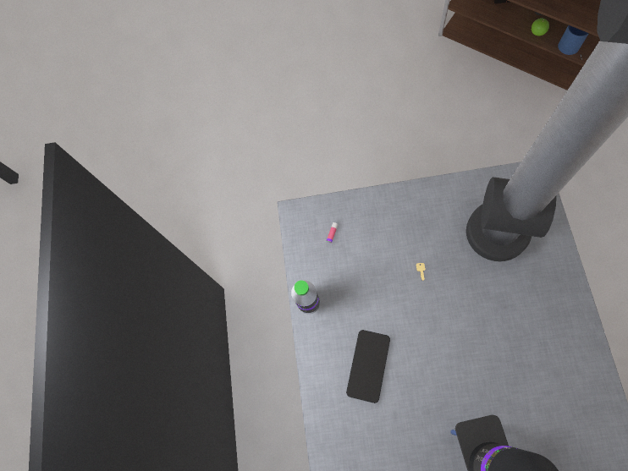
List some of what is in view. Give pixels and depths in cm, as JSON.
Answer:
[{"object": "bottle", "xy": [305, 297], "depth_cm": 104.7}, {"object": "phone", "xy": [368, 366], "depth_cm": 111.1}]

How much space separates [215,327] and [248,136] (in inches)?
36.07

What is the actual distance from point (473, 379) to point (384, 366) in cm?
19.5

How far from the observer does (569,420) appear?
41.21 inches

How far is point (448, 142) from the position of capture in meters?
2.17

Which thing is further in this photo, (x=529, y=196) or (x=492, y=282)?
(x=492, y=282)

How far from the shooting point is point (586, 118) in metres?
0.67

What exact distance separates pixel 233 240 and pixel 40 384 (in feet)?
4.46

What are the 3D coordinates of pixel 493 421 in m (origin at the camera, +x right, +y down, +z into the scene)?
(0.351, 0.364, 0.968)

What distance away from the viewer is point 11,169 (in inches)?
89.11

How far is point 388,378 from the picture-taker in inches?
43.58

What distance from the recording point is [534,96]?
2203 mm

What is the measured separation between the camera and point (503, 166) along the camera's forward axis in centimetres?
125.0

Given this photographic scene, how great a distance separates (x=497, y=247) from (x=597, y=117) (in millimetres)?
529

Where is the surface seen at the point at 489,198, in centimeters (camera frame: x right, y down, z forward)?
(36.4, -7.7, 103.4)

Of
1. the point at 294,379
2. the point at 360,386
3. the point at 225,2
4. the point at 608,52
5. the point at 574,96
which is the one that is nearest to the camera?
the point at 608,52

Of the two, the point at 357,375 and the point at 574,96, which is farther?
the point at 357,375

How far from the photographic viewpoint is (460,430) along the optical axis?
968 mm
